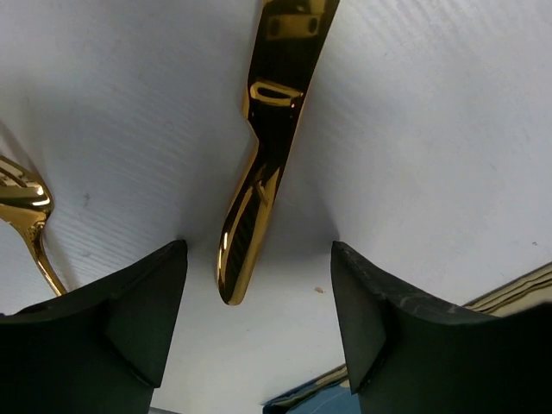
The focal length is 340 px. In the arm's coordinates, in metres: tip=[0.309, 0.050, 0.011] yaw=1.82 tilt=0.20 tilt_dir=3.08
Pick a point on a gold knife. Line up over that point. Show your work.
Gold knife: at (294, 26)
Going straight down, the gripper lands at: (257, 248)
Error right in the image: about 0.013 m
Error up in the image: about 0.090 m
Image right, in the arm's axes = (cos(yaw), sin(yaw)) = (cos(1.82), sin(1.82)) = (-0.247, 0.969)
Image up, in the arm's axes = (-sin(yaw), cos(yaw)) = (-0.969, -0.247)
Move = error right * image right + error up * image up = 0.013 * (-0.247, 0.969) + 0.090 * (-0.969, -0.247) = (-0.090, -0.010) m
New position = tip + move = (0.309, 0.050) + (-0.090, -0.010) = (0.219, 0.040) m
Length of the move = sqrt((-0.090)^2 + (-0.010)^2) = 0.091 m
Lined up before the move (within 0.02 m)? 0.091 >= 0.02, so no
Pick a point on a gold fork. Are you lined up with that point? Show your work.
Gold fork: at (26, 197)
Going straight down, the gripper lands at: (257, 248)
Error right in the image: about -0.087 m
Error up in the image: about 0.031 m
Image right, in the arm's axes = (cos(yaw), sin(yaw)) = (cos(1.82), sin(1.82)) = (-0.247, 0.969)
Image up, in the arm's axes = (-sin(yaw), cos(yaw)) = (-0.969, -0.247)
Move = error right * image right + error up * image up = -0.087 * (-0.247, 0.969) + 0.031 * (-0.969, -0.247) = (-0.009, -0.092) m
New position = tip + move = (0.309, 0.050) + (-0.009, -0.092) = (0.300, -0.042) m
Length of the move = sqrt((-0.009)^2 + (-0.092)^2) = 0.092 m
Lined up (within 0.02 m)? 0.092 >= 0.02, so no
